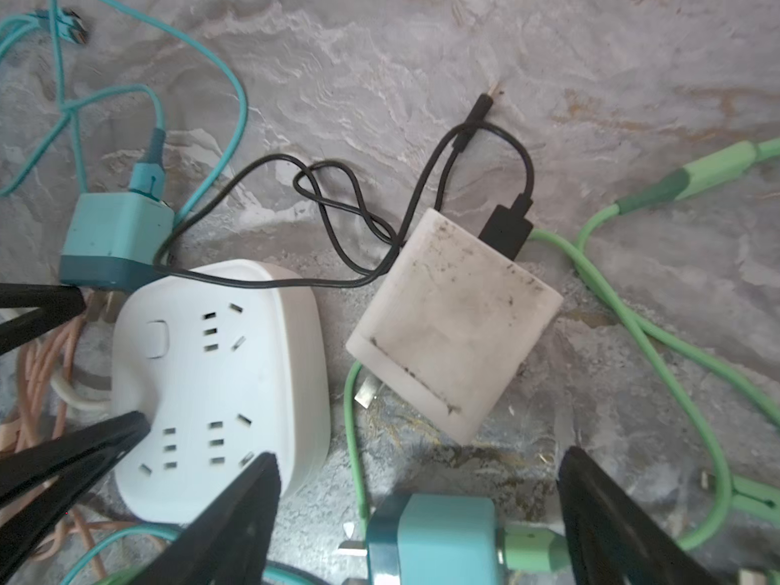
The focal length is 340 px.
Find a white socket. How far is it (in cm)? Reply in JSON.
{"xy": [224, 385], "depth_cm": 13.7}
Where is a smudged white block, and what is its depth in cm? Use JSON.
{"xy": [453, 322], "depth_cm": 11.1}
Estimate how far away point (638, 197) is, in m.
0.118
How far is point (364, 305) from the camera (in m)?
0.157
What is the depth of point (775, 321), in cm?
11.3
